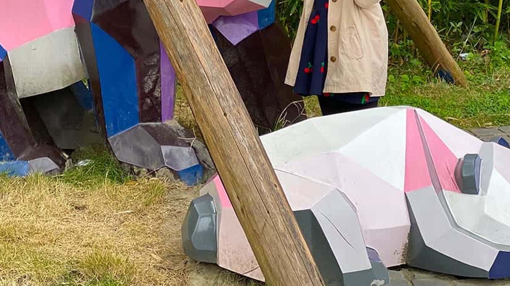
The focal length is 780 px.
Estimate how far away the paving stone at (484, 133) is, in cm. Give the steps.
Edges: (473, 134), (503, 133)
True size ≈ 15.1 cm
Apparent size = √((503 - 473)² + (134 - 133)²) = 30 px
Depth = focal length · true size / apparent size = 780 · 15.1 / 30 = 392.6 cm
